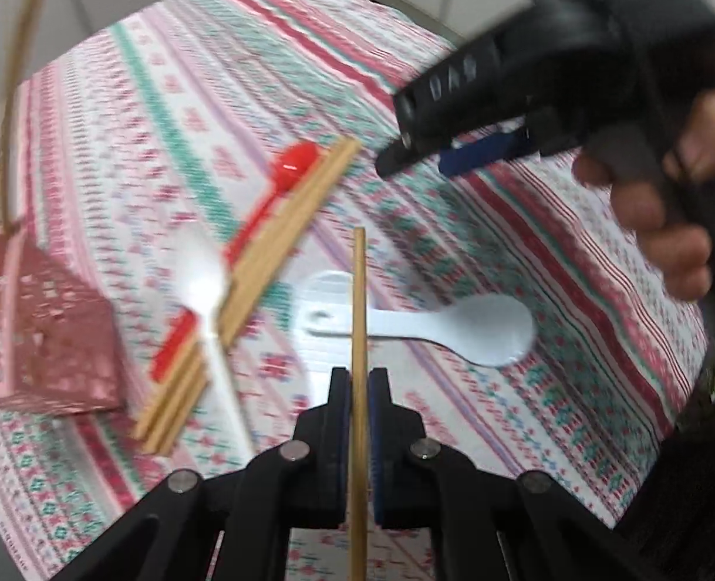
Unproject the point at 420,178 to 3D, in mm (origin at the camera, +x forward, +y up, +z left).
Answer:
(232, 75, -42)

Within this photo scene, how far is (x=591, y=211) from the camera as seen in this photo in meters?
0.236

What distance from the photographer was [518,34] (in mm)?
76

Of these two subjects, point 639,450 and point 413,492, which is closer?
point 413,492

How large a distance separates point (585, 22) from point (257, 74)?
0.280m

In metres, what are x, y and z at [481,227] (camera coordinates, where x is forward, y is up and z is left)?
(0.223, 0.041, -0.081)

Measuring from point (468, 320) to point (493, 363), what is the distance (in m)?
0.029

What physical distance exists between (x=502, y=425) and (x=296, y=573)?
138 mm

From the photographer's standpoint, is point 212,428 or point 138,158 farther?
point 138,158

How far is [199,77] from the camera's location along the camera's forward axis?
0.875ft

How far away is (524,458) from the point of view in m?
0.172

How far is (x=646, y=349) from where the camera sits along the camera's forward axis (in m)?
0.201

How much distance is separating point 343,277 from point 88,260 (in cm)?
17.8

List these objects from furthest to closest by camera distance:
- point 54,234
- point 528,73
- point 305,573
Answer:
point 54,234
point 305,573
point 528,73

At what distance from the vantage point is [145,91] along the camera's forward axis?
26.1cm

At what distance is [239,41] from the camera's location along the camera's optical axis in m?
0.287

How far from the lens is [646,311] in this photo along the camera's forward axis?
0.692 ft

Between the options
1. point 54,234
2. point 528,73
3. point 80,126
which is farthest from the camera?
point 80,126

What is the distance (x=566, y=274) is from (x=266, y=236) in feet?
0.648

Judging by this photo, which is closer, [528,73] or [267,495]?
[267,495]

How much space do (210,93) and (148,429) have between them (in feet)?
0.866

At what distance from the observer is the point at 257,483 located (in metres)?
0.065

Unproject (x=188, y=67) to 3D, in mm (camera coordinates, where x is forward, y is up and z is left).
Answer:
(272, 216, 164)
